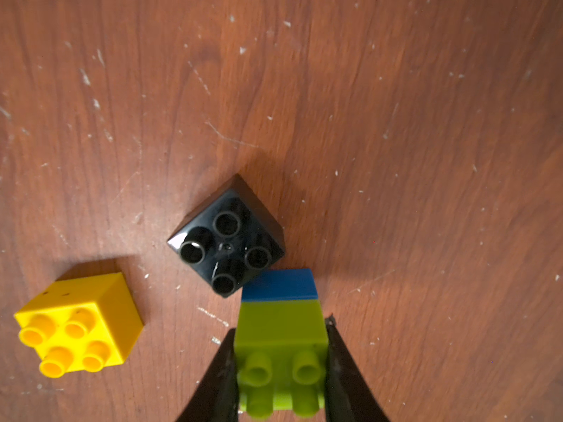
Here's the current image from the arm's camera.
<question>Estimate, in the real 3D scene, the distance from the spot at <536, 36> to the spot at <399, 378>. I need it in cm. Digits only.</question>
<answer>16.1</answer>
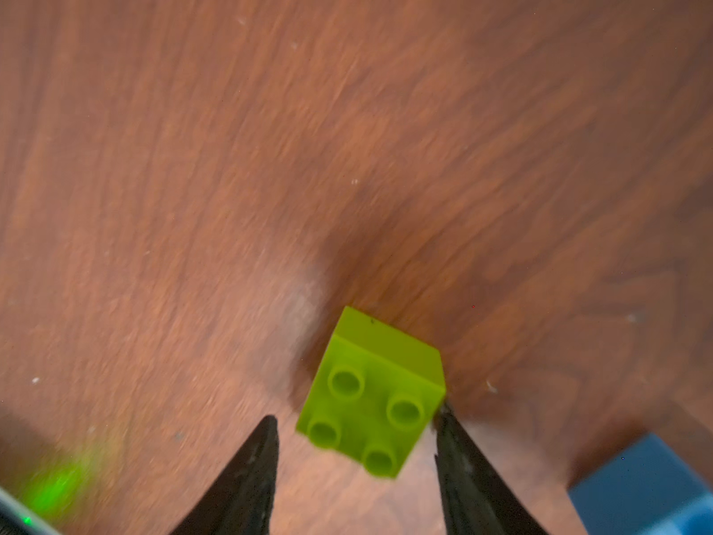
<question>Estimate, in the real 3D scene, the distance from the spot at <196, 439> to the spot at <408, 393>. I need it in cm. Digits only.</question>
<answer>8.2</answer>
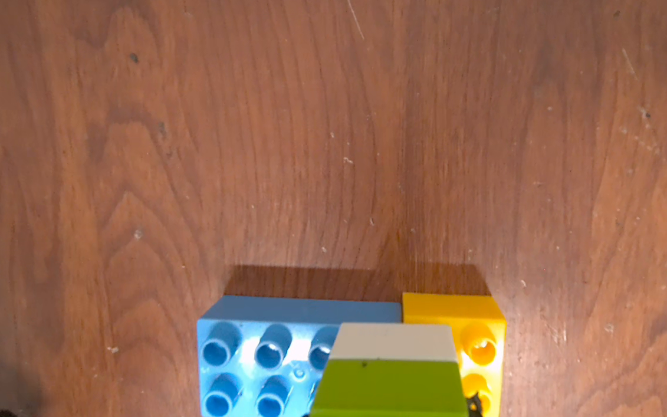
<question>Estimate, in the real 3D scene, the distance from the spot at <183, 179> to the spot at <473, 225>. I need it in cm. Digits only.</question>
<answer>9.8</answer>
